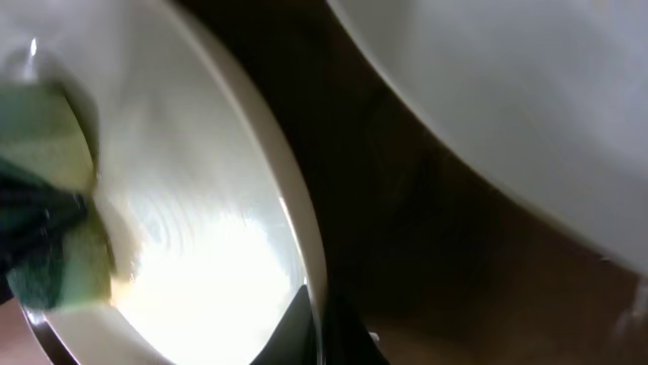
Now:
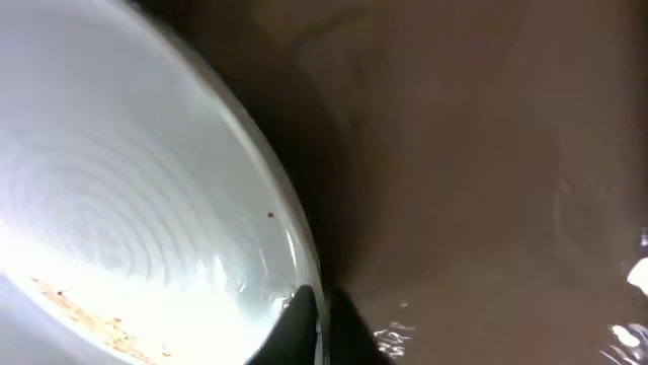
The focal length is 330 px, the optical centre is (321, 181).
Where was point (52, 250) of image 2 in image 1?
[240, 143]
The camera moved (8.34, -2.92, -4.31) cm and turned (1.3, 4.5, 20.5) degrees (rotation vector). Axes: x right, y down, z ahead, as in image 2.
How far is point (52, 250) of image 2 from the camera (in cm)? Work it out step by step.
Match in image 1: (240, 143)
Lens distortion: small
With the camera's turn undone = (240, 143) rotated by (-1.3, -4.5, -20.5) degrees = (205, 186)
Shift in x = 205 - 52 = 153 px
Pixels from centre = 205 - 321 = -116 px
Depth = (focal length × move right - pixels from centre × move ahead) / shift = (330 × 8.34 - (-116) × (-4.31)) / 153 = (2752.2 - 499.96) / 153 = 2252.24 / 153 = 14.7 cm
